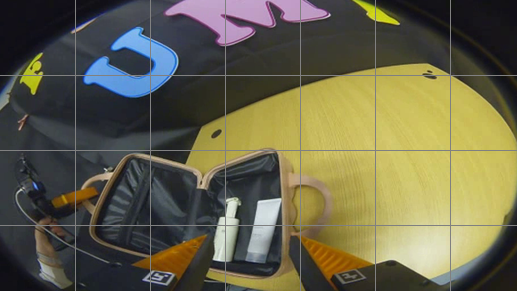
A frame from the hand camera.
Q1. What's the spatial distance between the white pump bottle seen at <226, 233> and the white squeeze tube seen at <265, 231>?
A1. ~8.6 cm.

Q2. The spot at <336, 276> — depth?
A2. ~5.7 cm.

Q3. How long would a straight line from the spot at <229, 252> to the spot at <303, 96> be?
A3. ~54.4 cm.

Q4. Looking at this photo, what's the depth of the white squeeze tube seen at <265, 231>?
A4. ~30.2 cm.

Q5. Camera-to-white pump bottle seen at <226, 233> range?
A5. ~31.1 cm.

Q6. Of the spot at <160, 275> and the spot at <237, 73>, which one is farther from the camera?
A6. The spot at <237, 73>.

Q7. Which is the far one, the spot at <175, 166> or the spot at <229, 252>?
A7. The spot at <175, 166>.

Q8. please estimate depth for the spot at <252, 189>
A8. ~39.6 cm.

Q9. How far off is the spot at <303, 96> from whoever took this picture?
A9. ~53.6 cm.

